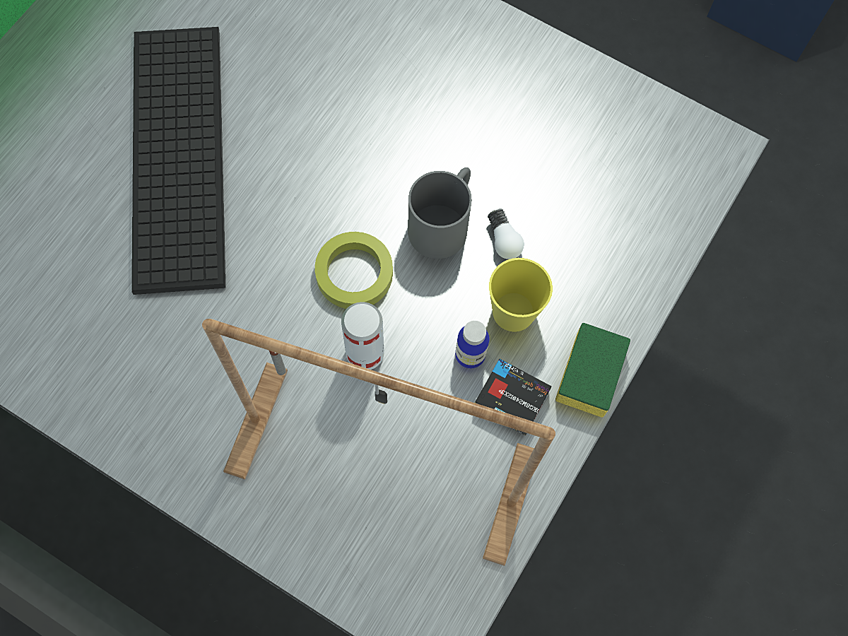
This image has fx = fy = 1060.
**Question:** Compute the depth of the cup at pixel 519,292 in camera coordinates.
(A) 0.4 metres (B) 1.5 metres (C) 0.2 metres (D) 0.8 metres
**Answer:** B

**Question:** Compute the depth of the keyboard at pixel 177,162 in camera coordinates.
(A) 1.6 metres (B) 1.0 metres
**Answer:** A

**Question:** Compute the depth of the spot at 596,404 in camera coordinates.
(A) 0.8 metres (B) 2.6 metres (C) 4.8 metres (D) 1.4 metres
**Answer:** D

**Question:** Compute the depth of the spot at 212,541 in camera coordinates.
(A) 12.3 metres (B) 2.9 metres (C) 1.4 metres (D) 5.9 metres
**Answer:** C

